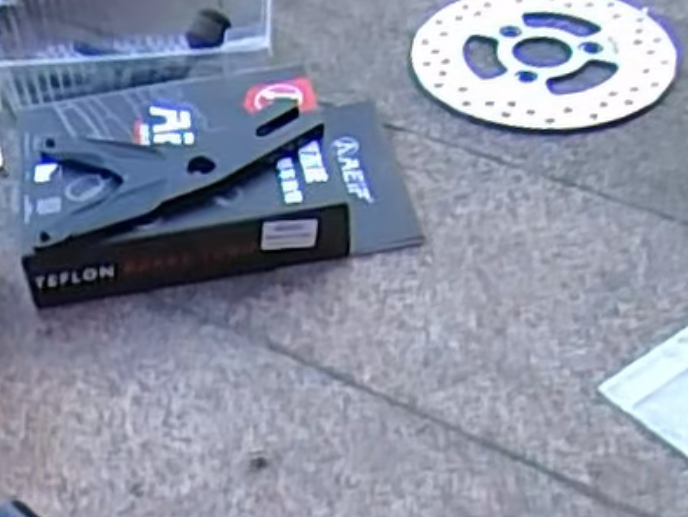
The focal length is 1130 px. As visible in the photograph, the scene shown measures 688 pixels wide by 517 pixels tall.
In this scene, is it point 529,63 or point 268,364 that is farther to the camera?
point 529,63

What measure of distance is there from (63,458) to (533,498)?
22.5cm

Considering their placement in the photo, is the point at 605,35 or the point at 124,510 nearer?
the point at 124,510

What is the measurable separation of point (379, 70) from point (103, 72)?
0.607 feet

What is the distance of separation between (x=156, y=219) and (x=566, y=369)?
228 mm

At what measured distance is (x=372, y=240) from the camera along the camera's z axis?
2.121ft

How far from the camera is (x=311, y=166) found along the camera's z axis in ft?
2.090

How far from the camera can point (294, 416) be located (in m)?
0.556

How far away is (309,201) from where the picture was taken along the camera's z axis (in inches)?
24.19

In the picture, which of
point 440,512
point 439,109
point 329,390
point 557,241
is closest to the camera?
point 440,512

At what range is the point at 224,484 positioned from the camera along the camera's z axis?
20.83 inches

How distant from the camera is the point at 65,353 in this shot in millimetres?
596

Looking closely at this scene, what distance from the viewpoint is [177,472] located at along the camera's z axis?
0.535 metres

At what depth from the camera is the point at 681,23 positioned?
2.595ft

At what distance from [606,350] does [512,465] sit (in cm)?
9.1

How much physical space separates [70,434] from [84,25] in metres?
0.364

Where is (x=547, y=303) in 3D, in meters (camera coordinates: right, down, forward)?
(0.108, 0.024, 0.609)

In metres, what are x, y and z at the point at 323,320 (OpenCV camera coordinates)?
(-0.011, 0.033, 0.606)

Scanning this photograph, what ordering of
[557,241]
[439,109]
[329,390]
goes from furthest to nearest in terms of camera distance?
[439,109]
[557,241]
[329,390]

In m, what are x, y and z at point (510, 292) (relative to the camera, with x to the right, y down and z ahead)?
(0.090, 0.019, 0.616)

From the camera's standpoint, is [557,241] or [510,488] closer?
[510,488]

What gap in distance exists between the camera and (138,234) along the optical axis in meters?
0.603

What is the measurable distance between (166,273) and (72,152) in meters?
0.090
